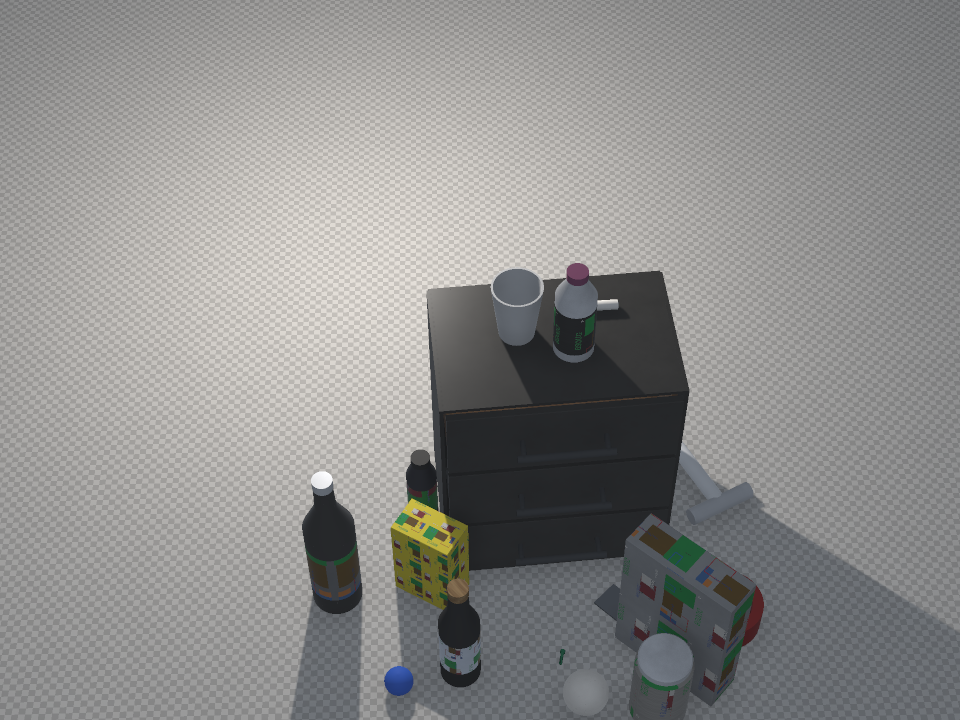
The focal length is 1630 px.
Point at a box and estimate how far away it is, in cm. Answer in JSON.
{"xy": [684, 602], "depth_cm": 224.0}
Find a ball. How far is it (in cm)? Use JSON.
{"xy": [398, 680], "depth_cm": 236.5}
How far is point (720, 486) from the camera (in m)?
2.62
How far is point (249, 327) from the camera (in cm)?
284.2
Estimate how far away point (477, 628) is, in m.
2.30
